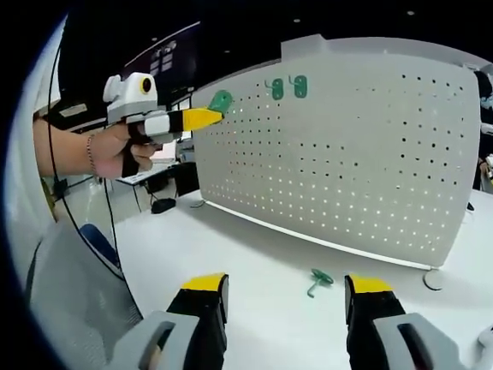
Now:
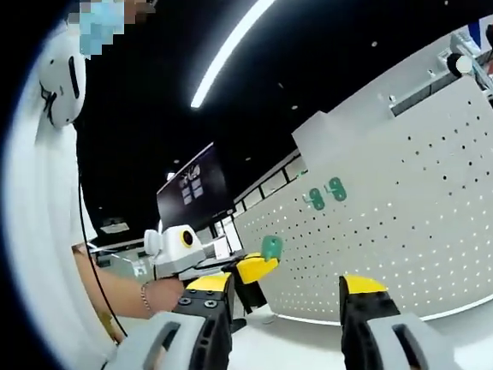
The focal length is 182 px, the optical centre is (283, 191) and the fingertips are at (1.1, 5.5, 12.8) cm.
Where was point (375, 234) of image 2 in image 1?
[319, 154]
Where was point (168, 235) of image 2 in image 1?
[129, 80]
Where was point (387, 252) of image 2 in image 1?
[324, 176]
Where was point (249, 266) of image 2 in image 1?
[193, 113]
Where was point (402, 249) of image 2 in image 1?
[338, 179]
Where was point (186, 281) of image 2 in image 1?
[131, 124]
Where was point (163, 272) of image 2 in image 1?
[113, 118]
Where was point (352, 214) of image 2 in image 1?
[305, 121]
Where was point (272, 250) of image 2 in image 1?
[220, 104]
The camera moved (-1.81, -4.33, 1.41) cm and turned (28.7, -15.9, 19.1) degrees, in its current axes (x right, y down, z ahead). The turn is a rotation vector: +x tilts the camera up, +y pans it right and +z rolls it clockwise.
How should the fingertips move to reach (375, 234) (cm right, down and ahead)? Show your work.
Match in image 1: (319, 154)
Lens distortion: too large to triangulate
Estimated depth ≈ 27.9 cm
Right of the camera ≈ 15.9 cm
Down from the camera ≈ 7.4 cm
From the fingertips = (right, down, depth) - fingertips = (15.9, 7.4, 27.9) - (1.1, 5.5, 12.8) = (14.8, 1.9, 15.1) cm
Between the fingers? no
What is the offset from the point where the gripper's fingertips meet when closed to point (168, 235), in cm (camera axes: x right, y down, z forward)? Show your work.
Match in image 1: (129, 80)
Lens distortion: too large to triangulate
Estimated depth ≈ 21.2 cm
Right of the camera ≈ -16.1 cm
Down from the camera ≈ 6.1 cm
From the fingertips = (right, down, depth) - fingertips = (-16.1, 6.1, 21.2) - (1.1, 5.5, 12.8) = (-17.2, 0.6, 8.4) cm
Between the fingers? no
